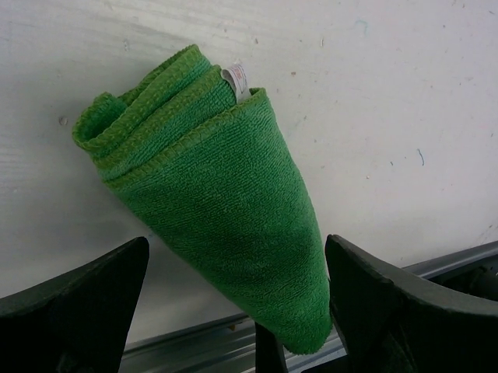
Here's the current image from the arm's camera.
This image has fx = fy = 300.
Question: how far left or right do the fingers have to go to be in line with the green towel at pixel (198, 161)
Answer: left by 1.3 centimeters

